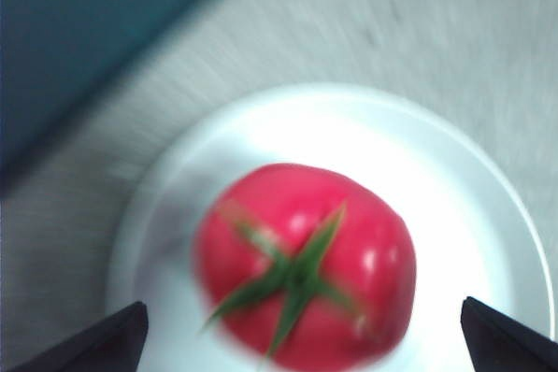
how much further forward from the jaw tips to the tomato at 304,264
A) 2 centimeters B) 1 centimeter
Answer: A
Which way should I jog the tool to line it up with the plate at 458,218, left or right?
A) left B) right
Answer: B
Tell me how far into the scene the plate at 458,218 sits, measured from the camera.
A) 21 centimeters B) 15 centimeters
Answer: A
